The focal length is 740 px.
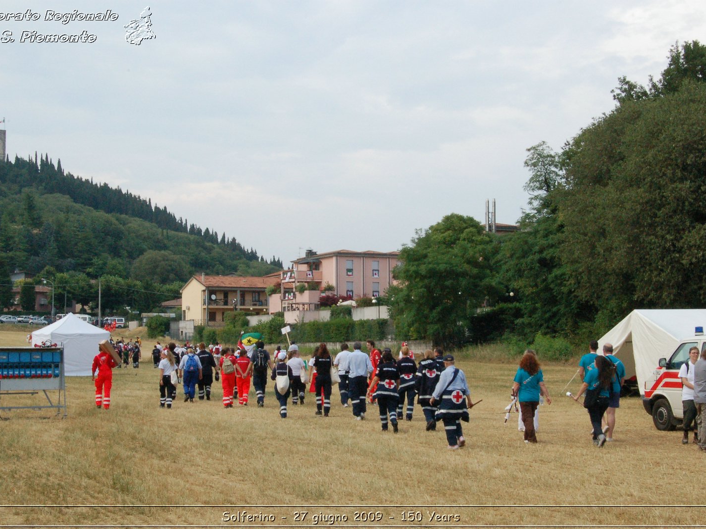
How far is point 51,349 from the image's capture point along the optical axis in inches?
647

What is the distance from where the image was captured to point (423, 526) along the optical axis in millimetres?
6921

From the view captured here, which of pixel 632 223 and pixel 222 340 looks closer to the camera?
pixel 632 223

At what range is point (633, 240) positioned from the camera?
2967cm

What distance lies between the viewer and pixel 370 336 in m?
58.2

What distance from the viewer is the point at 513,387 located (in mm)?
13251

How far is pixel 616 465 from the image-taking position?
34.7 ft

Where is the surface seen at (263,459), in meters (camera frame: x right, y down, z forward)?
(-1.28, 2.81, 10.57)

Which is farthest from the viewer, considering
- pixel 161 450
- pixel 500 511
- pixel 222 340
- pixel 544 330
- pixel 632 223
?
pixel 222 340

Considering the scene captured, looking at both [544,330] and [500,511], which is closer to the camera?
[500,511]

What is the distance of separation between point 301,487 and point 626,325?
15031 millimetres

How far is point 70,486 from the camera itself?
27.3 feet

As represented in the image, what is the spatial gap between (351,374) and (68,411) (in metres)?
7.21

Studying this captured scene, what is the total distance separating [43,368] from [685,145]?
77.5 ft

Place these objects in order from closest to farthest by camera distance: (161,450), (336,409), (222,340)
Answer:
(161,450) < (336,409) < (222,340)

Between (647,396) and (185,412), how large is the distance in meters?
10.6

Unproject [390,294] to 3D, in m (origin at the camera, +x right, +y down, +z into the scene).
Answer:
(2.97, 2.36, 58.62)

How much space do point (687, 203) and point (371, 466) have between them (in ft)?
72.8

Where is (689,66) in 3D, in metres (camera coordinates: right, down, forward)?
(18.11, -10.68, 39.92)

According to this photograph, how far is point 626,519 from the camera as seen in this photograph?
7258mm

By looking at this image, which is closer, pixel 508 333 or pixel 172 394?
pixel 172 394

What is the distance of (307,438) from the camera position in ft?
42.8

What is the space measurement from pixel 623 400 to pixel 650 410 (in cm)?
748
